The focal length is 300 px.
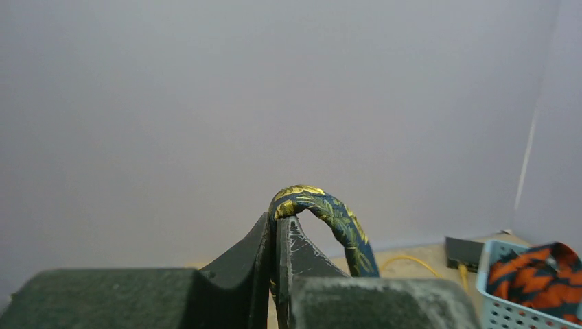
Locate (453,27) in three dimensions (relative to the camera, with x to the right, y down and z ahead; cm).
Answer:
(33.8, -29.9, 62.5)

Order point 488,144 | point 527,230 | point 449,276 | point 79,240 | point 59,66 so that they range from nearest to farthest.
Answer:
1. point 59,66
2. point 79,240
3. point 449,276
4. point 488,144
5. point 527,230

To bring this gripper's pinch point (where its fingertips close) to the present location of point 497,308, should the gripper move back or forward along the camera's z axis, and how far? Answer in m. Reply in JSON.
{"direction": "forward", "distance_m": 0.280}

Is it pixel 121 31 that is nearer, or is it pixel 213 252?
pixel 121 31

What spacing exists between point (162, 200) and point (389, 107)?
514 millimetres

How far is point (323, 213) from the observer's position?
122 mm

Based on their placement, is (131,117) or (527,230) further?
(527,230)

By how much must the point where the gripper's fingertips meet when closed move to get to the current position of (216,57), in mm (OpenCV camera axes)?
(-137, -225, 389)

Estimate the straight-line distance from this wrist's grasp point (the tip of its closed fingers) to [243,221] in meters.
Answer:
0.507

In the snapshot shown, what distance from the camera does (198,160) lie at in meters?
0.582

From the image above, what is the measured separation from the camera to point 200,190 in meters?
0.599

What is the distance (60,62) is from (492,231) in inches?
41.50

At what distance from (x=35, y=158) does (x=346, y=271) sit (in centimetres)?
63.2

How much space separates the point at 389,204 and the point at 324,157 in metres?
0.209

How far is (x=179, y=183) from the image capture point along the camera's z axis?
1.924 feet

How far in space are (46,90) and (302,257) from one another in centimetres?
60.6

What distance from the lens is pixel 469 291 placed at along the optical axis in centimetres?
56.2

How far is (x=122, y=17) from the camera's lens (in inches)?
19.17

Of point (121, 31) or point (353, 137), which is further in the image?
point (353, 137)

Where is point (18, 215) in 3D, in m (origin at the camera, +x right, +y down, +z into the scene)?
(-0.511, 0.089, 0.538)

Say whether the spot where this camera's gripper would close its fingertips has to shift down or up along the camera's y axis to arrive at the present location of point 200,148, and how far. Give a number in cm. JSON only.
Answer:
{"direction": "up", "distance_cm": 6.2}

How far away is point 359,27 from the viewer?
0.580 meters

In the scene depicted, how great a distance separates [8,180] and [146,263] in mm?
282

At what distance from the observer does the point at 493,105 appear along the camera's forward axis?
70.1cm

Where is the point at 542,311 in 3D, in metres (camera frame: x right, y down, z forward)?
(0.373, 0.218, 0.441)

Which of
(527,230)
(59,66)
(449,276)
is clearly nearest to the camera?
(59,66)

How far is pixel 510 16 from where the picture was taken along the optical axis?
2.123 feet
